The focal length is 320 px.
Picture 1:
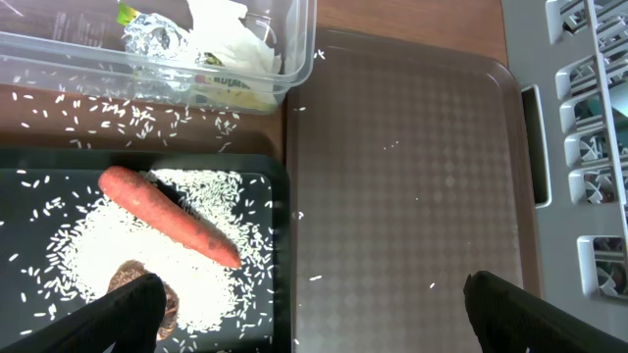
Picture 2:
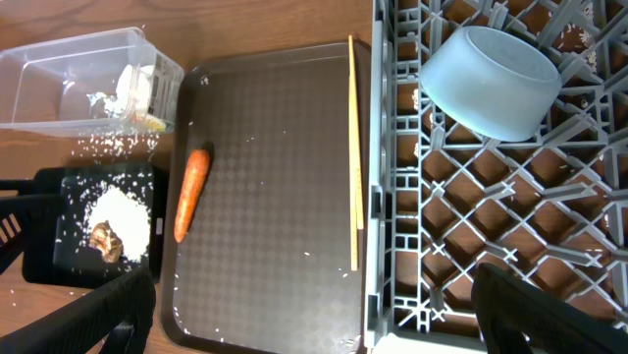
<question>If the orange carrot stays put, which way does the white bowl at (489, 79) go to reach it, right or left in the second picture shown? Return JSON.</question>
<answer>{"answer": "left"}</answer>
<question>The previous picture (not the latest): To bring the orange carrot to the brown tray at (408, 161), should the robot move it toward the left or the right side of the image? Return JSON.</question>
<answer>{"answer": "right"}</answer>
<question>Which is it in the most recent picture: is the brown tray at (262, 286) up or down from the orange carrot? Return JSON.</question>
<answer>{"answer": "down"}</answer>
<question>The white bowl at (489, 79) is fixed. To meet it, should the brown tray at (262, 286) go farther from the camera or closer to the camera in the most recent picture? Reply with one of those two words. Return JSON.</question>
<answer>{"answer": "closer"}</answer>
